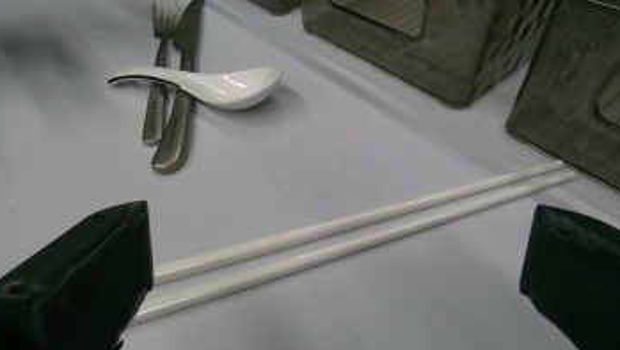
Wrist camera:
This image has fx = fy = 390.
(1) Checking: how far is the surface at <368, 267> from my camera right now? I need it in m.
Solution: Approximately 0.167 meters.
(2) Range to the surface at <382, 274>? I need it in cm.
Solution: Roughly 16.4 centimeters from the viewpoint.
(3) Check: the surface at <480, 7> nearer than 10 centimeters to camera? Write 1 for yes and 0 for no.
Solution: 0
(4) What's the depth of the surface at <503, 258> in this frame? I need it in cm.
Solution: Roughly 16.7 centimeters from the viewpoint.
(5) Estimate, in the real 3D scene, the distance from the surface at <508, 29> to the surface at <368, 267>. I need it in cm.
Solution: About 14.9 centimeters, straight-line.
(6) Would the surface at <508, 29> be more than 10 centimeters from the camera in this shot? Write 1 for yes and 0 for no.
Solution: 1
